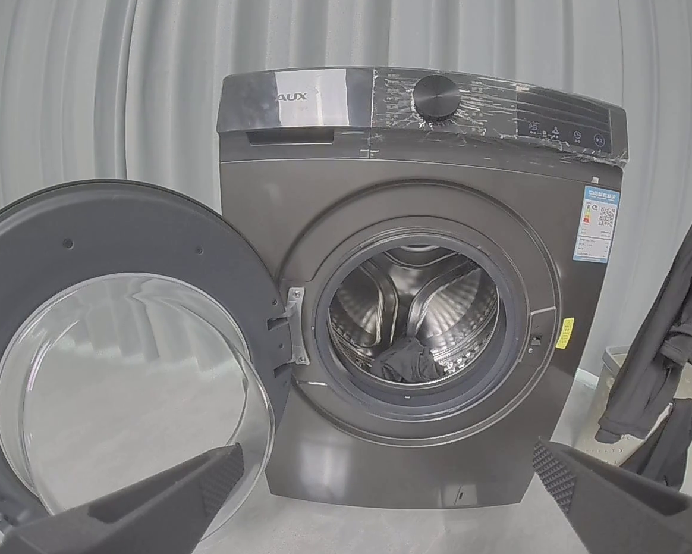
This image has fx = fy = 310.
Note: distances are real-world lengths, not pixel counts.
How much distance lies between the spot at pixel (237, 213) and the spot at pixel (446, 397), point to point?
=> Around 17.9 inches.
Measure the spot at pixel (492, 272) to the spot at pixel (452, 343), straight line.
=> Around 12.0 inches.
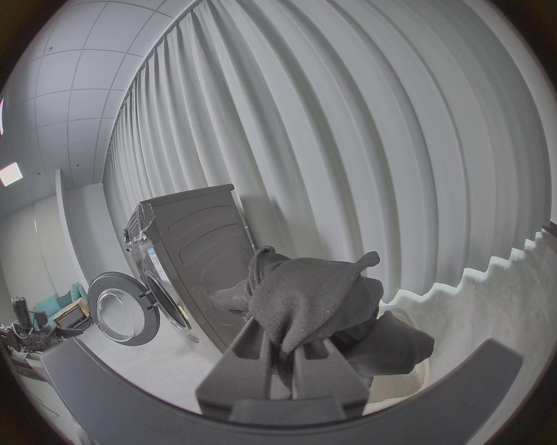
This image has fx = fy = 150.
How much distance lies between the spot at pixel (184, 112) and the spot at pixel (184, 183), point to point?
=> Around 21.9 inches.
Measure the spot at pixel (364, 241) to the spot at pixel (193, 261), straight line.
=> Around 28.7 inches.
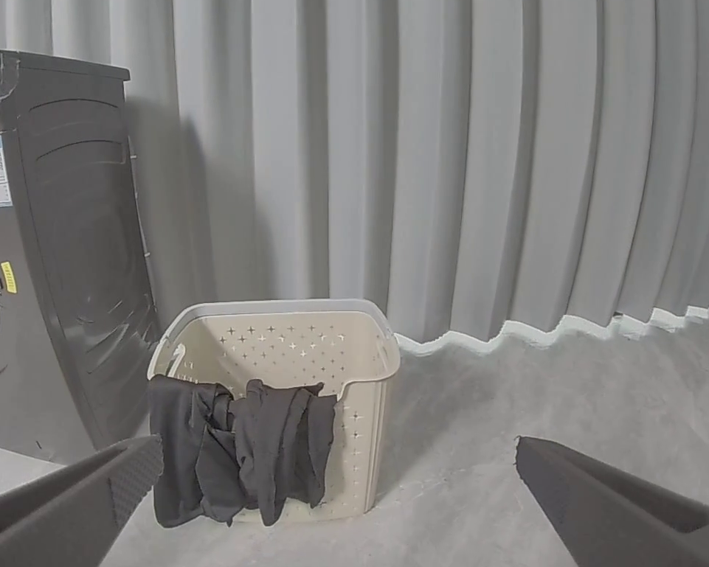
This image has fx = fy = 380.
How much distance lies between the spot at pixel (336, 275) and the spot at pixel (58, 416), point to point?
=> Around 31.8 inches.
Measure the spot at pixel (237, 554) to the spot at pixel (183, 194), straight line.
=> Around 36.4 inches.
